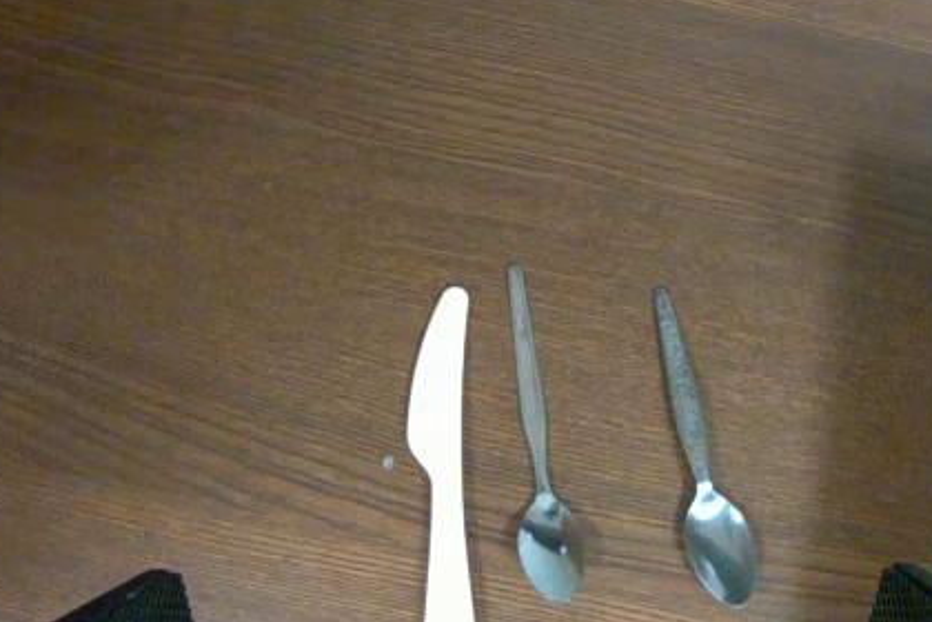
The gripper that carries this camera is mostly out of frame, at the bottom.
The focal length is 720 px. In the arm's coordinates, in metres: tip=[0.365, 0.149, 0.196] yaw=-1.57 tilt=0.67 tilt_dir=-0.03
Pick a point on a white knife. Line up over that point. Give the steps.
White knife: at (433, 409)
Where the gripper would land: (523, 540)
Gap right in the picture: about -0.038 m
Gap up in the picture: about 0.053 m
Picture right, in the arm's axes = (cos(yaw), sin(yaw)) = (cos(-1.57), sin(-1.57)) = (0.001, -1.000)
Picture up, in the arm's axes = (-sin(yaw), cos(yaw)) = (1.000, 0.001)
Move = gap right * picture right + gap up * picture up = -0.038 * (0.001, -1.000) + 0.053 * (1.000, 0.001) = (0.053, 0.038) m
Target = tip + move = (0.365, 0.149) + (0.053, 0.038) = (0.418, 0.187) m
Distance to move = sqrt(0.053^2 + 0.038^2) = 0.065 m
Already lined up (within 0.02 m)? 0.065 >= 0.02, so no
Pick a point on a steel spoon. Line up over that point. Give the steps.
Steel spoon: at (720, 540)
Where the gripper would land: (523, 540)
Gap right in the picture: about 0.081 m
Gap up in the picture: about 0.001 m
Picture right, in the arm's axes = (cos(yaw), sin(yaw)) = (cos(-1.57), sin(-1.57)) = (0.001, -1.000)
Picture up, in the arm's axes = (-sin(yaw), cos(yaw)) = (1.000, 0.001)
Move = gap right * picture right + gap up * picture up = 0.081 * (0.001, -1.000) + 0.001 * (1.000, 0.001) = (0.001, -0.081) m
Target = tip + move = (0.365, 0.149) + (0.001, -0.081) = (0.366, 0.068) m
Distance to move = sqrt(0.001^2 + (-0.081)^2) = 0.081 m
Already lined up (within 0.02 m)? 0.081 >= 0.02, so no
